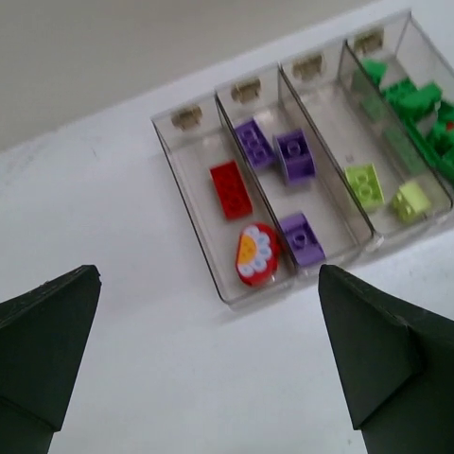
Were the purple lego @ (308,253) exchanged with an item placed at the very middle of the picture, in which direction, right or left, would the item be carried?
right
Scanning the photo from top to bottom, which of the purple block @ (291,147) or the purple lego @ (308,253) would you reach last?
the purple lego
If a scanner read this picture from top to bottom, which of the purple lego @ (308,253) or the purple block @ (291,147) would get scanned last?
the purple lego
